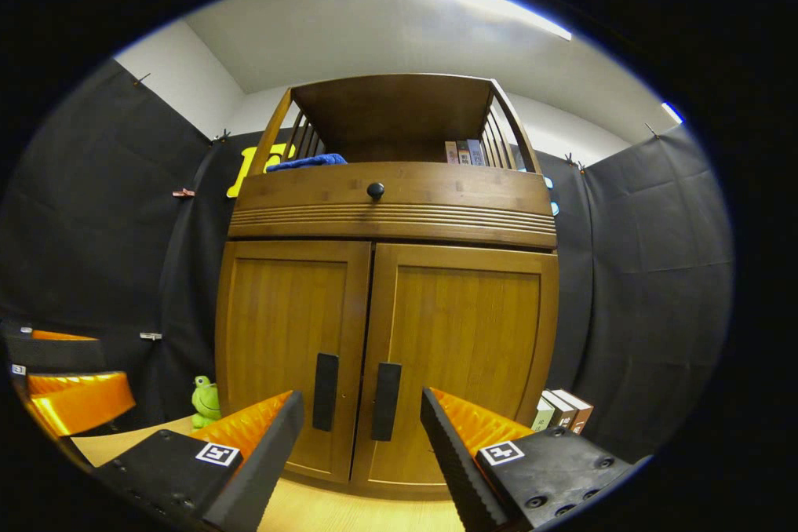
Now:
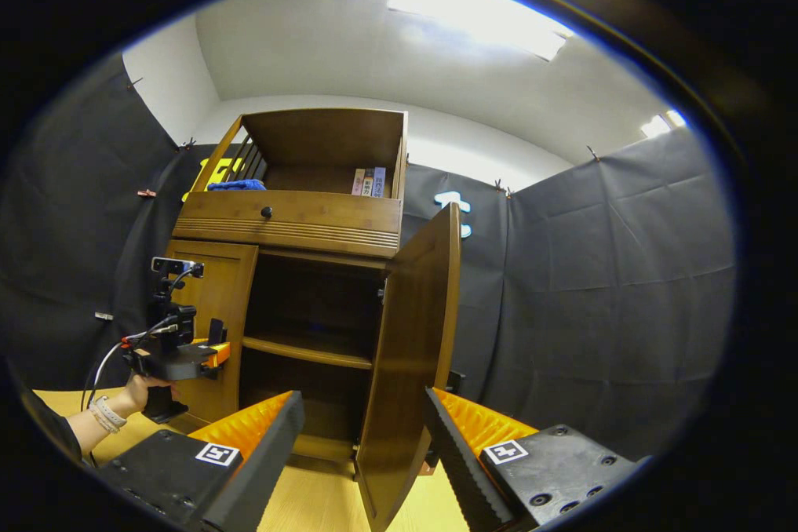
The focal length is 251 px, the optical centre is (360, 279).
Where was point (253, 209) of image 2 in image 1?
[351, 189]
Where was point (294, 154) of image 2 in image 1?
[359, 130]
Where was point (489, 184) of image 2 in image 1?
[560, 157]
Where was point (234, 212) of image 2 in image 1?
[320, 194]
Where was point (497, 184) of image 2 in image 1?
[568, 157]
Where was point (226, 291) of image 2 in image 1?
[329, 309]
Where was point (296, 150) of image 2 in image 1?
[362, 125]
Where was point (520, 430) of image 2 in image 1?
on the gripper
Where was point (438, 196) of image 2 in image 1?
hidden
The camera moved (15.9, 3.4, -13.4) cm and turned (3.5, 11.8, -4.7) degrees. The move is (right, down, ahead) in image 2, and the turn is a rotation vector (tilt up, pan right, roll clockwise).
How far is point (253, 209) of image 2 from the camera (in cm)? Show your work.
Same point in image 1: (351, 189)
Lens distortion: too large to triangulate
Depth ≈ 50.1 cm
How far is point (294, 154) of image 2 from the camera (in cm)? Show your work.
Same point in image 1: (359, 130)
Lens distortion: too large to triangulate
Depth ≈ 89.0 cm
